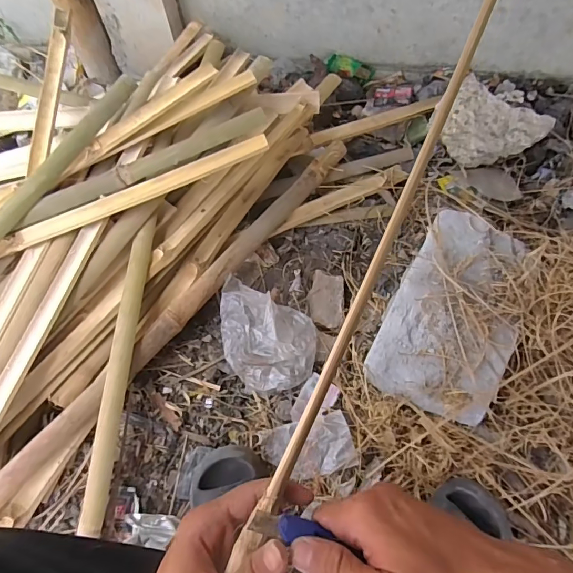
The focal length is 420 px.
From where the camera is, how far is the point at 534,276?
0.69 metres

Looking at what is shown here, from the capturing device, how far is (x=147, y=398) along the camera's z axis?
739 millimetres

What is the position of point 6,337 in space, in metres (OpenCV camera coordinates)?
(-0.452, 0.083, 0.676)

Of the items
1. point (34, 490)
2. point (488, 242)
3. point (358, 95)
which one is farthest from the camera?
point (358, 95)

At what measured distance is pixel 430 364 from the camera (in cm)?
65.7

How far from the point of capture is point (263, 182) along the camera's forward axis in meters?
0.85

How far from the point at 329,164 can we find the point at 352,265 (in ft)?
0.74

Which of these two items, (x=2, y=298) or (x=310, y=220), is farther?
(x=310, y=220)

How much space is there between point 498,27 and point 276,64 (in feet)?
1.65

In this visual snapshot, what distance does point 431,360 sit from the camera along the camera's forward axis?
658 millimetres

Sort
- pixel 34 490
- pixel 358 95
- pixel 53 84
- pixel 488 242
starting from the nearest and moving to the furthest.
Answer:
pixel 34 490
pixel 488 242
pixel 53 84
pixel 358 95

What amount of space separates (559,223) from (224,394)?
0.71 metres

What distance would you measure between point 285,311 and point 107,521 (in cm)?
42.9

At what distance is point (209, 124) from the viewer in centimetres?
74.1

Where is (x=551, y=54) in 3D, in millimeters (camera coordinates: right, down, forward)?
(580, -507, 918)

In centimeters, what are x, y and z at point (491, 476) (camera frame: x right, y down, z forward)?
(31.7, 29.3, 64.8)

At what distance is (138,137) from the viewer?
75.7cm

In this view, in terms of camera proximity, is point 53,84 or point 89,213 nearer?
point 89,213

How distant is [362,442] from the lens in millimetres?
665

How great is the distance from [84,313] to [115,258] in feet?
0.35

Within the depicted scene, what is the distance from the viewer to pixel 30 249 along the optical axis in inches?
28.90

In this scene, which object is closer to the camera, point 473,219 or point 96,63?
point 473,219

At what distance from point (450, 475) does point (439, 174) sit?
2.042ft
